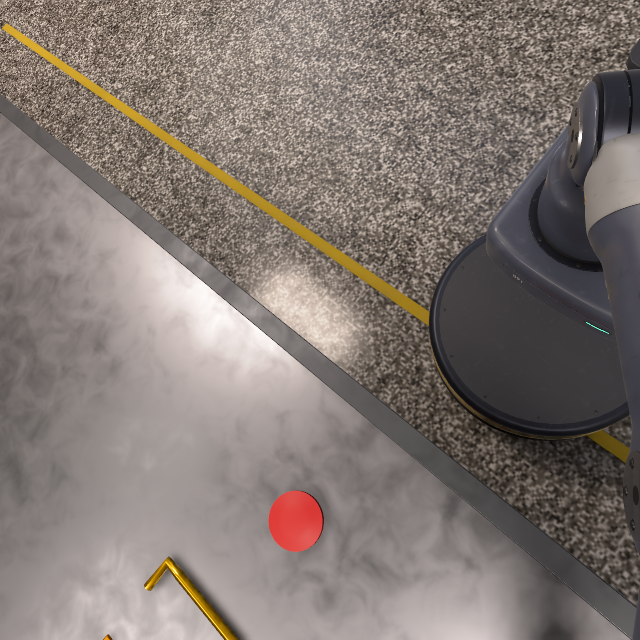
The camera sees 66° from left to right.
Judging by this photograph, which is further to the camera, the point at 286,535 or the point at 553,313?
the point at 553,313

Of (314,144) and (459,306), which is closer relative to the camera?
(459,306)

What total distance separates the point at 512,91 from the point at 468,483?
1577mm

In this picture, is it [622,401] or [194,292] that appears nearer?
[194,292]

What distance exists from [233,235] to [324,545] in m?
1.388

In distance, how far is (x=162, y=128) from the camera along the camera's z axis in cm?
216.3

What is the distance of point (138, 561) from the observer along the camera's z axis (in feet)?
2.625

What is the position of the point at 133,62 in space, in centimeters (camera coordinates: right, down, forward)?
(-88.8, -122.6, 233.6)

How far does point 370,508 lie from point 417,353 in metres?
0.901

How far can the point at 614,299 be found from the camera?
39.4 cm

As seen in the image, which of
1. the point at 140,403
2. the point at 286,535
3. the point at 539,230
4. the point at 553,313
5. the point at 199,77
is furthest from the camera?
the point at 199,77

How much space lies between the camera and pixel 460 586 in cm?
66.8

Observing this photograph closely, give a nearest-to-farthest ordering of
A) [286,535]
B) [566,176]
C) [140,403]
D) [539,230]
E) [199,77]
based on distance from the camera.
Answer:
[566,176]
[539,230]
[286,535]
[140,403]
[199,77]

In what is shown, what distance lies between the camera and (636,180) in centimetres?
40.9

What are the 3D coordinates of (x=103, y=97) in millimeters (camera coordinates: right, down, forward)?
(-1021, -1049, 2314)

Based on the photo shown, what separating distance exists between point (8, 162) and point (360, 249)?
3.478 feet

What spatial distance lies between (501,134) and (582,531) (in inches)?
50.56

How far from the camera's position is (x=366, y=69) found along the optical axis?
1956mm

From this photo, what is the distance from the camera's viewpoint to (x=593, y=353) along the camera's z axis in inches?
47.49

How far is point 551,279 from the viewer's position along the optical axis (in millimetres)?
641

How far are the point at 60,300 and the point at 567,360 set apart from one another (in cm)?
117.2

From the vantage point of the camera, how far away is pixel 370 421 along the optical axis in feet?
2.410

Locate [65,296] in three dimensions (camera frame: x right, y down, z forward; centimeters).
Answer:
(-51.9, -4.8, 100.0)
